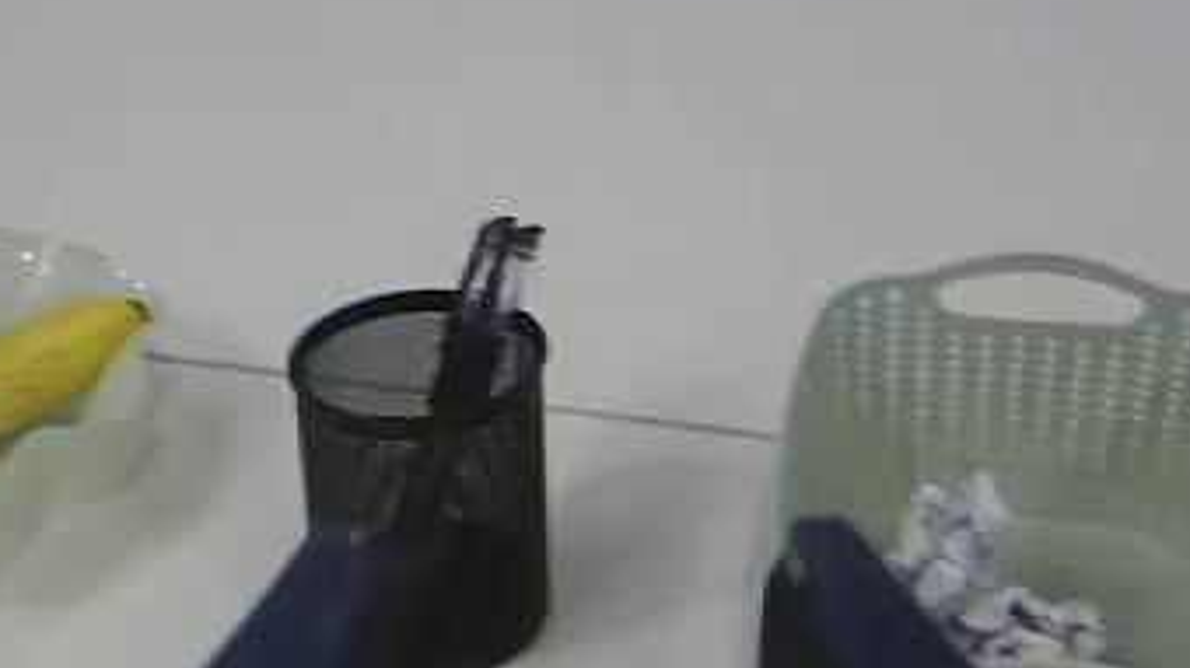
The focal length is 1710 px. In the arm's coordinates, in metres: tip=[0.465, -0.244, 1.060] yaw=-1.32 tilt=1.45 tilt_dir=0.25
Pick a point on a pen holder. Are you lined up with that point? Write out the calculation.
Pen holder: at (425, 477)
Going straight down, the gripper lands: below the picture
Error right in the picture ~ -0.041 m
Error up in the picture ~ 0.310 m
Picture right, in the arm's axes = (cos(yaw), sin(yaw)) = (cos(-1.32), sin(-1.32)) = (0.248, -0.969)
Picture up, in the arm's axes = (-sin(yaw), cos(yaw)) = (0.969, 0.248)
Move = error right * picture right + error up * picture up = -0.041 * (0.248, -0.969) + 0.310 * (0.969, 0.248) = (0.290, 0.117) m
Target = tip + move = (0.465, -0.244) + (0.290, 0.117) = (0.755, -0.127) m
Distance to move = sqrt(0.290**2 + 0.117**2) = 0.313 m
Lined up (within 0.02 m)? 0.313 >= 0.02, so no
